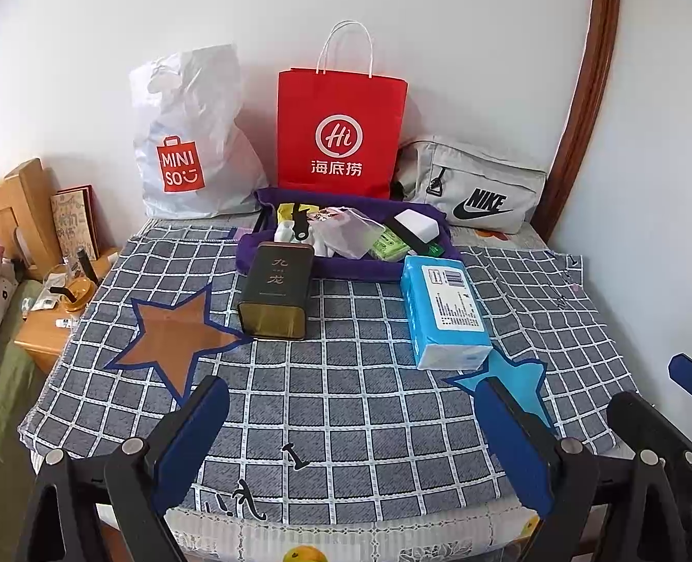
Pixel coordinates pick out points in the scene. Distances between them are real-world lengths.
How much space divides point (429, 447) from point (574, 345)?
326mm

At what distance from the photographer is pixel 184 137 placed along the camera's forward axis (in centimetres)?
42.6

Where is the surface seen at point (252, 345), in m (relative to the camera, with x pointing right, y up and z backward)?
(-0.116, -0.078, -0.373)

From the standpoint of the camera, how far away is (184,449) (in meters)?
0.072

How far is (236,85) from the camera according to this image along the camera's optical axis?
421 millimetres

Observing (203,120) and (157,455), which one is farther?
(203,120)

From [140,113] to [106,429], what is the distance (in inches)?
19.08

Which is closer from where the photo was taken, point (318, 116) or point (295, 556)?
point (295, 556)

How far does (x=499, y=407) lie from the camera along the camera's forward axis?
89mm

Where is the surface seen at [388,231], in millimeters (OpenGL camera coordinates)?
(73, 84, -533)

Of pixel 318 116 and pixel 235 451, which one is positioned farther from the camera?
pixel 318 116

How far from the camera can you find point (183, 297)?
0.414m

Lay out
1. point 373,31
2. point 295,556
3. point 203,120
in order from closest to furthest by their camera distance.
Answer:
point 295,556 < point 203,120 < point 373,31

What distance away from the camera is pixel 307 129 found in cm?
52.9

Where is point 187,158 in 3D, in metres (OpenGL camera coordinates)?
(-0.264, 0.205, -0.451)

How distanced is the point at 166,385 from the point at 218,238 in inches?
11.42

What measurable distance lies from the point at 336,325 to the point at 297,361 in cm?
7.6

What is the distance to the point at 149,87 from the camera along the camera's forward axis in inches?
14.42

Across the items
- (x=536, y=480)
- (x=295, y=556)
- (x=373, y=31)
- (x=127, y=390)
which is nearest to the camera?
(x=536, y=480)

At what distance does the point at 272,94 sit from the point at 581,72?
783 mm

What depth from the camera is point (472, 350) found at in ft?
1.145

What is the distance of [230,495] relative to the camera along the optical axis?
0.765 feet

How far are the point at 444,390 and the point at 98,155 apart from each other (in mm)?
919
